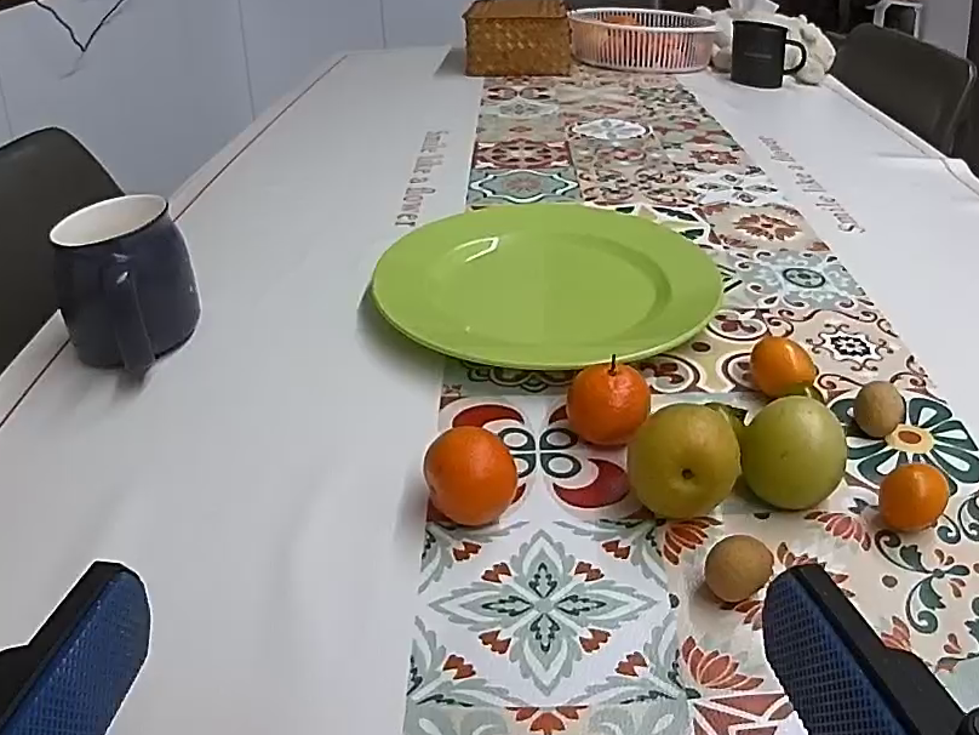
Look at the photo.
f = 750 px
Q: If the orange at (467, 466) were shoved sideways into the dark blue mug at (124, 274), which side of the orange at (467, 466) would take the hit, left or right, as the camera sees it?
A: Left.
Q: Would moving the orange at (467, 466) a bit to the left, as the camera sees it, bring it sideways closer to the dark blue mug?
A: Yes.
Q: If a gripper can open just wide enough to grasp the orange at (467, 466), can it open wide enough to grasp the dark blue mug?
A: No.
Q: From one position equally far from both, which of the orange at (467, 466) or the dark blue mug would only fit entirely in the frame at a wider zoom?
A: The dark blue mug.
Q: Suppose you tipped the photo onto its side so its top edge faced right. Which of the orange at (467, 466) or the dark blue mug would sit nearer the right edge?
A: The dark blue mug.
